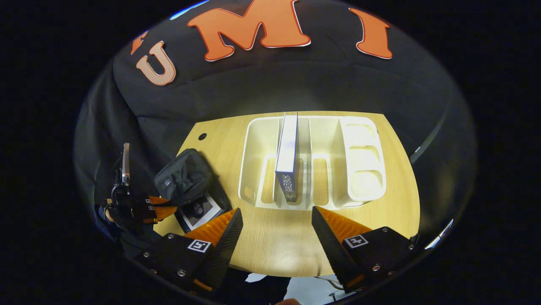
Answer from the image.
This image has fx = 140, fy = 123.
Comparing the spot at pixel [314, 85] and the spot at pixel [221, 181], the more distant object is the spot at pixel [221, 181].
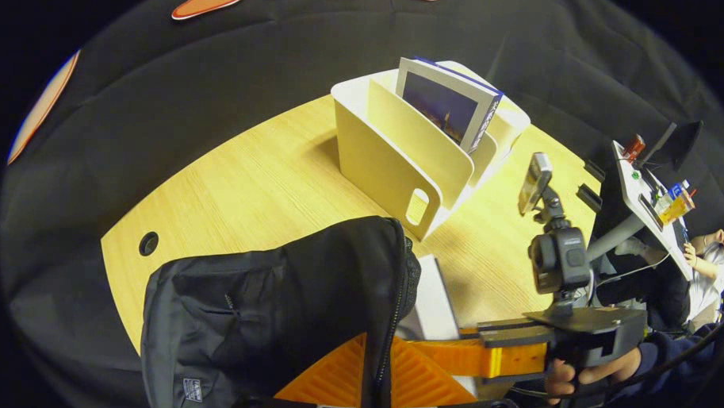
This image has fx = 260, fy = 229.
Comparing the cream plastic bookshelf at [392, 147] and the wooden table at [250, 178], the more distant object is the wooden table.
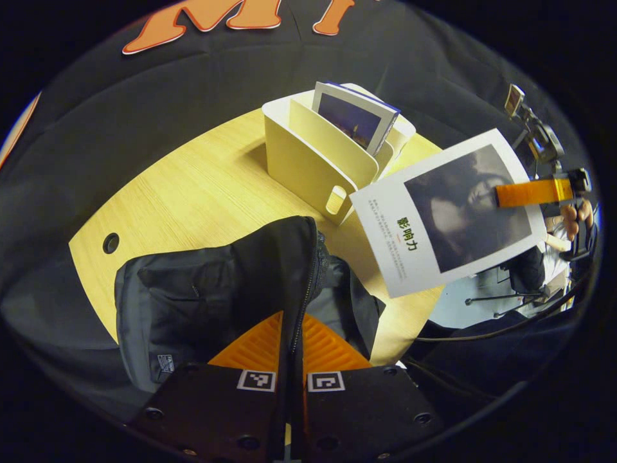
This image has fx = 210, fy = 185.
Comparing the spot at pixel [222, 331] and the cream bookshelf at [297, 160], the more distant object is the cream bookshelf at [297, 160].
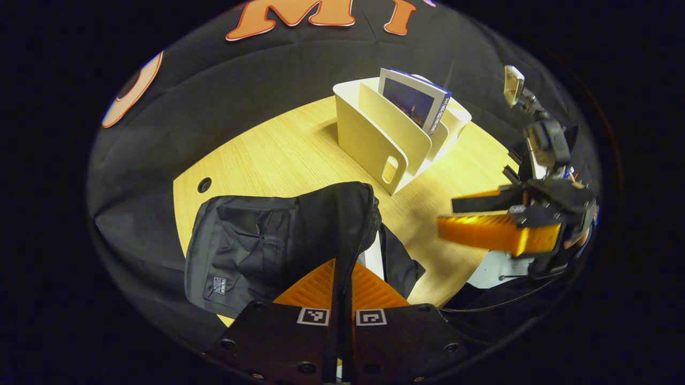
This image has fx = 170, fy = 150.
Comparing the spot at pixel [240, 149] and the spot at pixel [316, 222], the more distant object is the spot at pixel [240, 149].
